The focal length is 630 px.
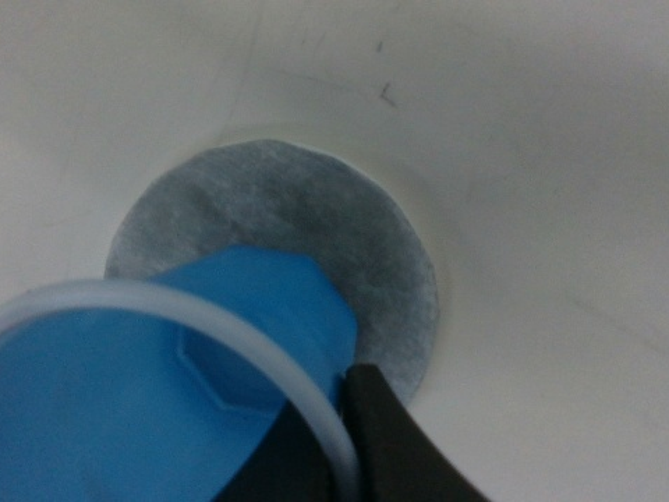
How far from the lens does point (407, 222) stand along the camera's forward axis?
162 mm

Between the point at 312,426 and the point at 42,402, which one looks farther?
the point at 42,402

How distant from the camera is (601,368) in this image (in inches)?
6.44

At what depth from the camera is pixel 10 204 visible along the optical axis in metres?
0.175

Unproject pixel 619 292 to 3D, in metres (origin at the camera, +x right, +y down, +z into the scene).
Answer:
(0.070, 0.010, 0.161)

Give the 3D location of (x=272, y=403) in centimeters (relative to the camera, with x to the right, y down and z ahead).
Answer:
(-1.7, 4.1, 16.7)

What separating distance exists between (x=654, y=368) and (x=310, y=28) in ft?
0.394

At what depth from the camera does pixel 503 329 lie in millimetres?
164

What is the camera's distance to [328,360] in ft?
0.519

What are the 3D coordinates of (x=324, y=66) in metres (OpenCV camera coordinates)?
(-0.003, -0.046, 0.159)

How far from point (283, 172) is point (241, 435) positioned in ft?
0.232

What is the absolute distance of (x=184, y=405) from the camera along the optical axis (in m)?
0.165

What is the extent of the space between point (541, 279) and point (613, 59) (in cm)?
5.5

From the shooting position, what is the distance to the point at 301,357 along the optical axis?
0.153 metres

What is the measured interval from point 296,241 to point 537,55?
0.074 m

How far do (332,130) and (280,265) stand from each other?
3.8cm

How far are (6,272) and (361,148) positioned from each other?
0.109m

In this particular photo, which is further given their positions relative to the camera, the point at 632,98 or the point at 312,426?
the point at 632,98

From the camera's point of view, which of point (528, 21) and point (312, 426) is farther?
point (528, 21)

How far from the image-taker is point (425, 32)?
0.511ft

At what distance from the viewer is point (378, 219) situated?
0.163m
